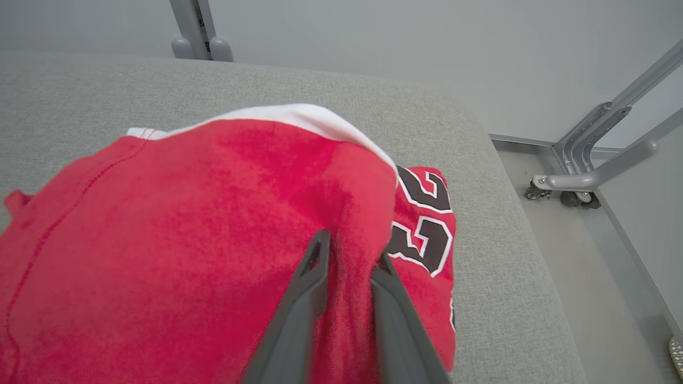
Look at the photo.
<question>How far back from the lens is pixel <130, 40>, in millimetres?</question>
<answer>494 millimetres or so.</answer>
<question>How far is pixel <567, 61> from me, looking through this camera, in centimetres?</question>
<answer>Its depth is about 56.8 centimetres.</answer>
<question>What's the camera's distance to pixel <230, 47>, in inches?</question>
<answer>Roughly 21.1 inches from the viewpoint.</answer>
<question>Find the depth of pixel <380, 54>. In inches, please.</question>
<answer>Approximately 22.0 inches.</answer>
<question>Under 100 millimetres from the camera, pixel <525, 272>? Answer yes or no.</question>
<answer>no</answer>
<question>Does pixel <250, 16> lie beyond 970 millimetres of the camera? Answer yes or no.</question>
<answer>no</answer>
